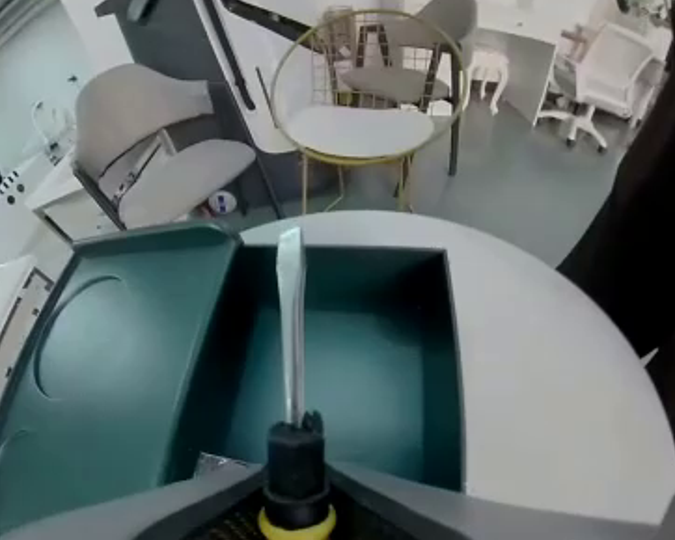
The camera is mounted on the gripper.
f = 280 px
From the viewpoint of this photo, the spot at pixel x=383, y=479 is 6.9 centimeters away.
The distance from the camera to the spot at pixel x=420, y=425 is 14.2 centimeters.
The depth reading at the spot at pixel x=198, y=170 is 80.5 centimeters.
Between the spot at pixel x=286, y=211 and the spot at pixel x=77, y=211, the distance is 230.0 centimeters.
